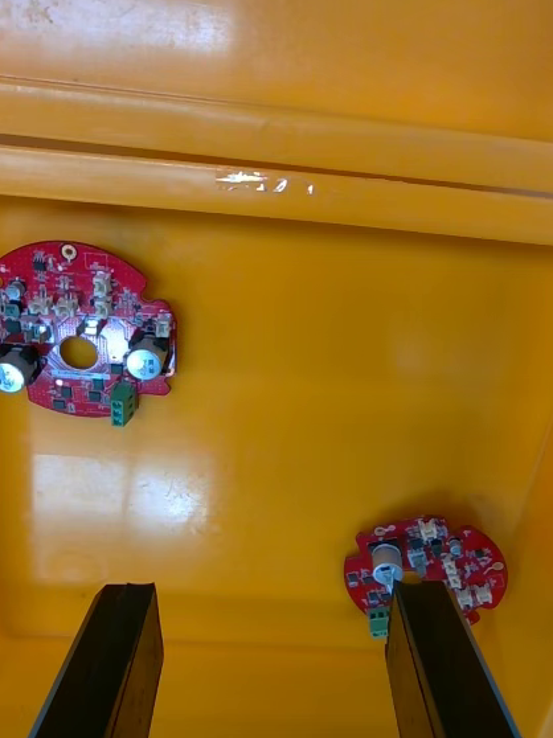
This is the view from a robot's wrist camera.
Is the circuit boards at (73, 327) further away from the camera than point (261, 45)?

yes

